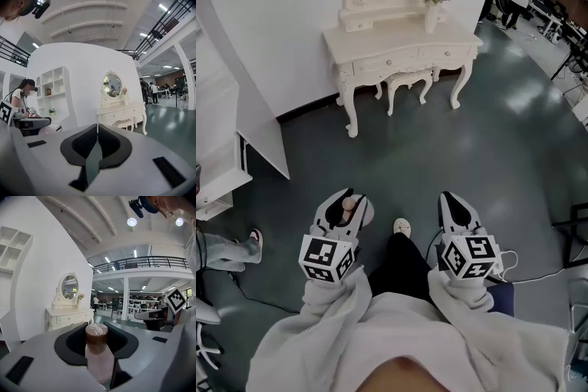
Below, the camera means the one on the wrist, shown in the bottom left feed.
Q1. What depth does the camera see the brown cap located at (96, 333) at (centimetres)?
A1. Looks like 7.4 cm.

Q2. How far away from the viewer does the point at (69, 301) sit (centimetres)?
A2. 124.5 cm, roughly.

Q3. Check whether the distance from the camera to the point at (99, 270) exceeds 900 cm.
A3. No

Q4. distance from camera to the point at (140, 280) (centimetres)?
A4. It's 332.4 cm away.

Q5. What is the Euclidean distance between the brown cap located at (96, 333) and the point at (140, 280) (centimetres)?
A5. It's about 441.0 cm.

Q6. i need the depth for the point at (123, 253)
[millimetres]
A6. The point at (123, 253) sits about 4295 mm away.

